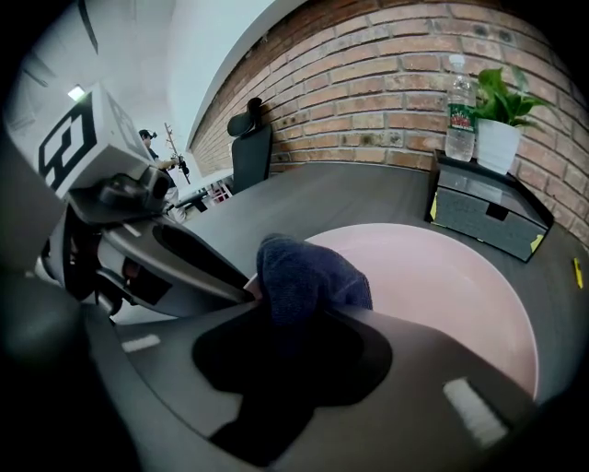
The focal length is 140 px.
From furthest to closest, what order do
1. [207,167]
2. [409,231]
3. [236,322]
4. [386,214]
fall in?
[207,167] > [386,214] > [409,231] > [236,322]

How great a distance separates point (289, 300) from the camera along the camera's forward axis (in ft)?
0.25

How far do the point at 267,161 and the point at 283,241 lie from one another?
23.31 inches

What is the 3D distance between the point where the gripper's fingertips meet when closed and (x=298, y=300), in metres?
0.03

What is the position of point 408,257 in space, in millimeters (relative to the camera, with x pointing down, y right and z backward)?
(28, 116, -117)

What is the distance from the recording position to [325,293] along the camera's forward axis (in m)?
0.09

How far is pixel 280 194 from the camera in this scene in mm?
368

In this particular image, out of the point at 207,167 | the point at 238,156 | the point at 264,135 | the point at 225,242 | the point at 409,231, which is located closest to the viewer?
the point at 409,231

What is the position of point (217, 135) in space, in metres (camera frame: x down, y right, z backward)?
(-0.996, -0.811, -1.193)

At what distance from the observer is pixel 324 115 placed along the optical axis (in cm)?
44.4

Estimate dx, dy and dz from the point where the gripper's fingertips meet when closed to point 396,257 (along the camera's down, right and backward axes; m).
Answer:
(-0.025, 0.112, -0.016)

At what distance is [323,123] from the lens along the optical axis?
0.47m

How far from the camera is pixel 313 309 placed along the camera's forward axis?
79 millimetres

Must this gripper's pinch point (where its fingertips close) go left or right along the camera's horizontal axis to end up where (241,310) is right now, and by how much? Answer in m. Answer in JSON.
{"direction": "left", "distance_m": 0.024}

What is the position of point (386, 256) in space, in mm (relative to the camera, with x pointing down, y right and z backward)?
(28, 95, -127)

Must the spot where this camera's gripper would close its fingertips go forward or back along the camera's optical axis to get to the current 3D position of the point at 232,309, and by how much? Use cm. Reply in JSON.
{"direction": "back", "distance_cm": 3.4}

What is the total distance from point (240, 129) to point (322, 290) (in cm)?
89.8

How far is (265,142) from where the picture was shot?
0.56 meters

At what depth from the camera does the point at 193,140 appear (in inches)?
79.77

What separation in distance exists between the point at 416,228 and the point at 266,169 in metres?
0.62

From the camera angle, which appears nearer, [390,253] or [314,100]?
[390,253]

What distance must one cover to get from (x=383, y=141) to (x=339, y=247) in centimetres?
44.6

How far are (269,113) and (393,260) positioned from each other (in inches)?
33.63

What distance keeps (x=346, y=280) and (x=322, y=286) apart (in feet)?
0.07

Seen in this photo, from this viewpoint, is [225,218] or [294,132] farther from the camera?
[294,132]

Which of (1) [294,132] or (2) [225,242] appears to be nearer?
(2) [225,242]

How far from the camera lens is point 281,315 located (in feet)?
0.24
